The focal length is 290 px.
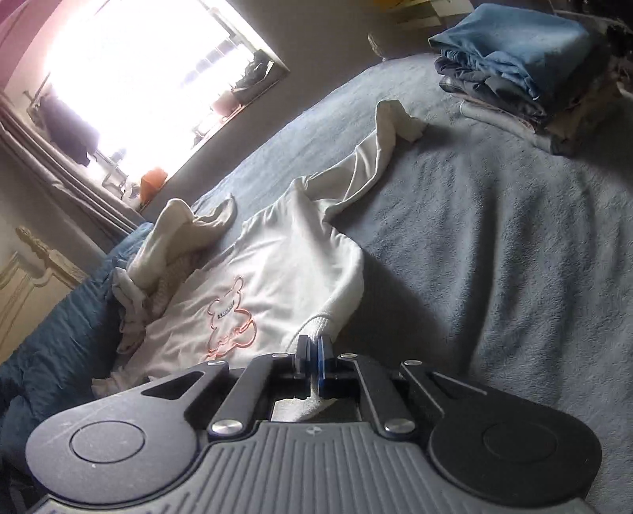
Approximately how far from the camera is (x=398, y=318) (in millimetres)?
293

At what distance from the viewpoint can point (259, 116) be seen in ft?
5.31

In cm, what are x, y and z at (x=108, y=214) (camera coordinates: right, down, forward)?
(-134.6, -36.9, 155.9)

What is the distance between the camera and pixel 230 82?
200.8cm

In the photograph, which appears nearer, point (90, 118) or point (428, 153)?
point (428, 153)

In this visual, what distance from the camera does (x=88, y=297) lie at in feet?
2.92

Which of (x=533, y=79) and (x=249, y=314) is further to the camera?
(x=249, y=314)

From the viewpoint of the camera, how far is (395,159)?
1.531 ft

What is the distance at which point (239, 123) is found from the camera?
5.335 ft

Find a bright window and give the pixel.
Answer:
(138, 71)

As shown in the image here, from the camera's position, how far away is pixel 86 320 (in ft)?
2.61

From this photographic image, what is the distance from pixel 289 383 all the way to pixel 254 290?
1.299 ft

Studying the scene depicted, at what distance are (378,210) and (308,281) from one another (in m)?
0.14

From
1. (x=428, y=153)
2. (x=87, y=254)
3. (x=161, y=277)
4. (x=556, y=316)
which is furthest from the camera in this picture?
(x=87, y=254)

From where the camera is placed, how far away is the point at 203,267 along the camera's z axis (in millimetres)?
658

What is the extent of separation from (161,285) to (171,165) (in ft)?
5.74

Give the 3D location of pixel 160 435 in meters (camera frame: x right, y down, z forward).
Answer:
(-0.032, 0.034, 0.049)

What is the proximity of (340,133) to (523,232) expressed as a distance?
1.807 feet

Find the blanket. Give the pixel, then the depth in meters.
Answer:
[494, 245], 0.265 meters

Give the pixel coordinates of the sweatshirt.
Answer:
(285, 269)
